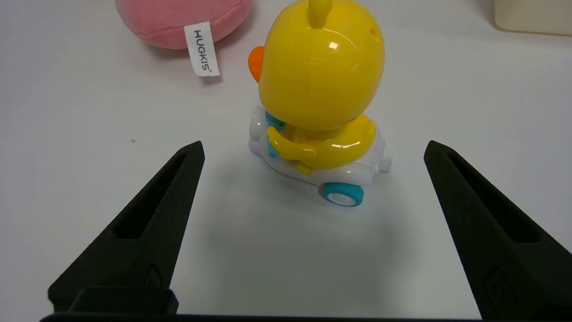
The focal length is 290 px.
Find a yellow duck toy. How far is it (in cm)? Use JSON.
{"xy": [316, 65], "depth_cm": 10.5}
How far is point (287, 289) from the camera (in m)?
0.170
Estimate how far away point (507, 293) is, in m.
0.069
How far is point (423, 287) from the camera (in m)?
0.162
